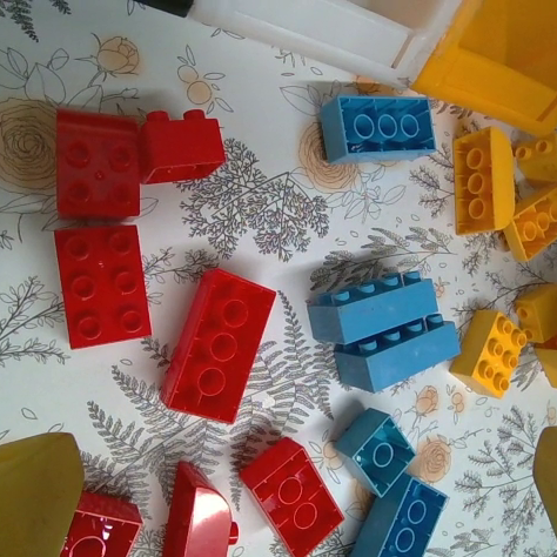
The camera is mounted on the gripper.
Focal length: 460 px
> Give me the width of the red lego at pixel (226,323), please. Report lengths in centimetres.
About 3.4 centimetres.
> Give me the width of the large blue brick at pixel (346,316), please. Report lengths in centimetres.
About 2.6 centimetres.
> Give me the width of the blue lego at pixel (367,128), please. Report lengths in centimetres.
About 3.6 centimetres.
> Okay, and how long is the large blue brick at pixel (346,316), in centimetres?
About 7.0 centimetres.
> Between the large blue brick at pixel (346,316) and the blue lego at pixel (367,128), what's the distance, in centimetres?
About 10.5 centimetres.
